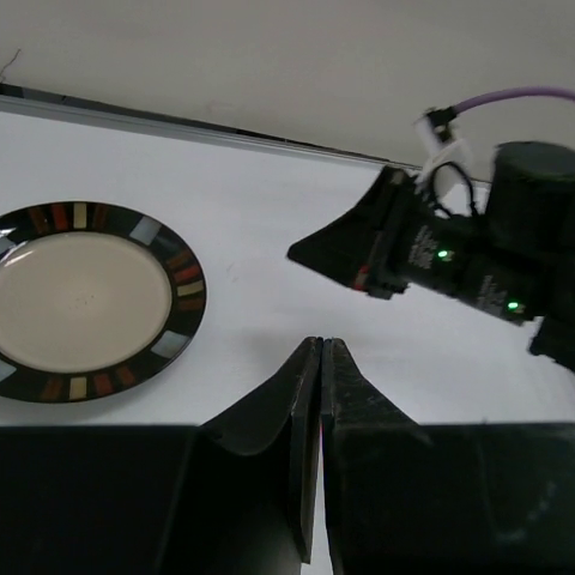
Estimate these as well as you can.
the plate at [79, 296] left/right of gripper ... left
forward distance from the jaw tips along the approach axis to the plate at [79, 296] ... 18.9 centimeters
